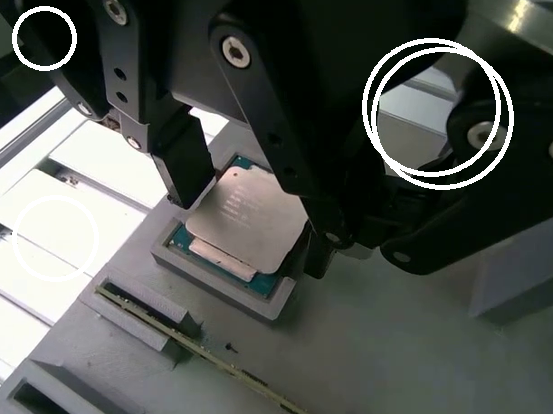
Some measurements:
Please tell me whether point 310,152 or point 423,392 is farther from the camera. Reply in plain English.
The more distant is point 423,392.
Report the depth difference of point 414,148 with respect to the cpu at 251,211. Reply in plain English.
41 mm behind.
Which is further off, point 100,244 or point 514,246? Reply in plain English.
The farther one is point 100,244.
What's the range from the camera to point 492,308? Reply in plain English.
It's 135 mm away.
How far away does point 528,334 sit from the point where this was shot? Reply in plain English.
Its depth is about 142 mm.
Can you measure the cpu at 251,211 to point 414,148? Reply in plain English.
Best guess: 99 mm.
